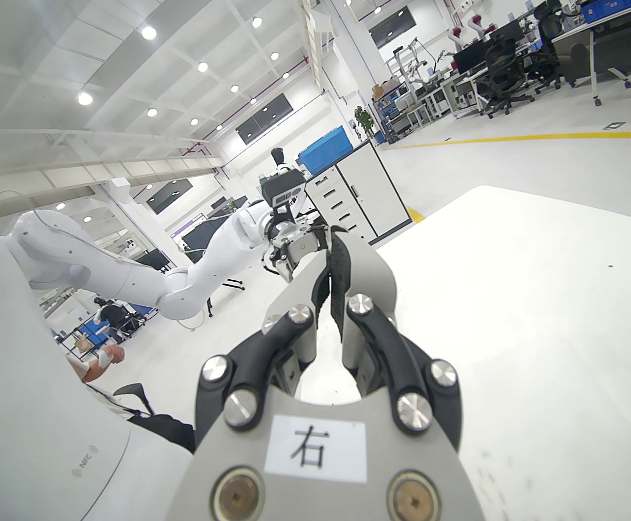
From where this photo was taken, how far away is the spot at pixel (103,115)? (in centimeters) No need to be exact. -> 386 cm
Estimate the camera's range to the spot at pixel (477,371). (in centimeters) No need to be exact. -> 28 cm
The spot at pixel (100,417) — depth? (in centimeters) No need to be exact. -> 31 cm
Roughly how much farther back than the spot at pixel (296,265) is the spot at pixel (507,78)? (in centimeters) No need to be exact. -> 301 cm
between the spot at pixel (388,37) and the spot at pixel (507,39) which is further from camera -> the spot at pixel (388,37)
Compute the norm of the vector from the spot at pixel (507,39) to the spot at pixel (477,371). (in centimeters) No need to be exact. -> 507 cm
In the actual world, the spot at pixel (100,417) is how far from the spot at pixel (388,37)? (in centimeters) No need to be exact. -> 854 cm
